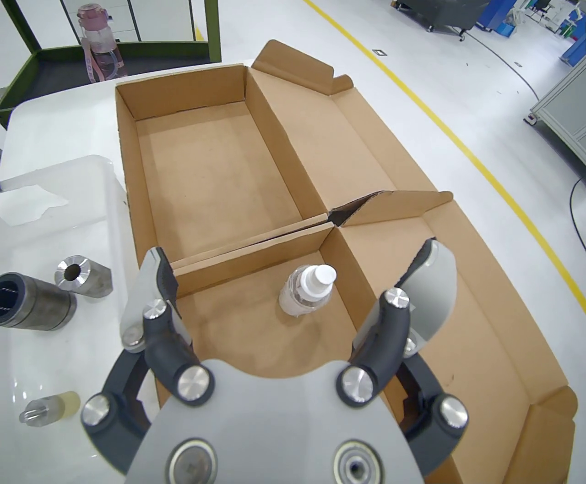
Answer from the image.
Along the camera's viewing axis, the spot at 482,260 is 0.32 m out.
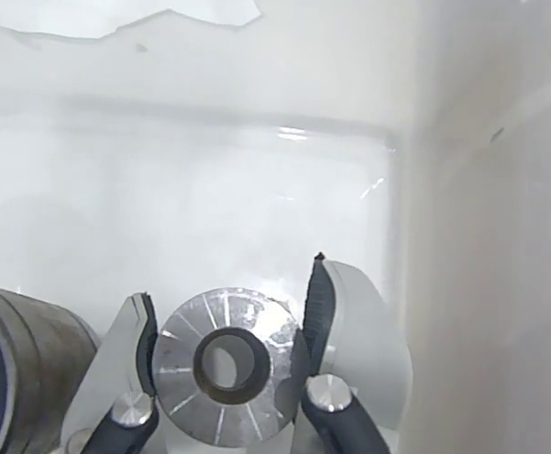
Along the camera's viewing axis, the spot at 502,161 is 0.12 m out.
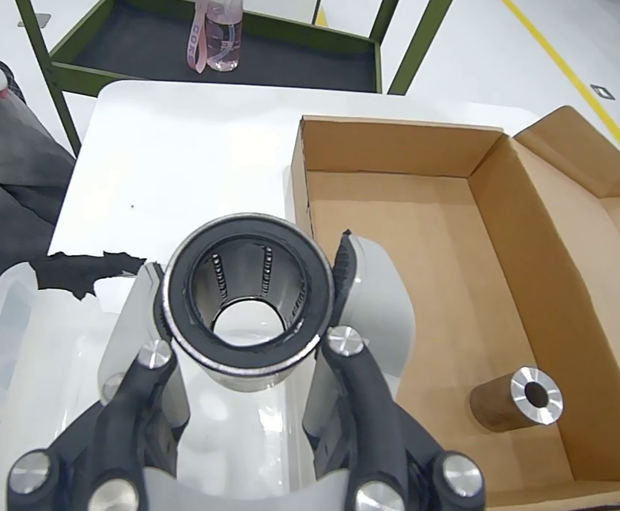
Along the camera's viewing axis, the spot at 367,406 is 0.08 m out.
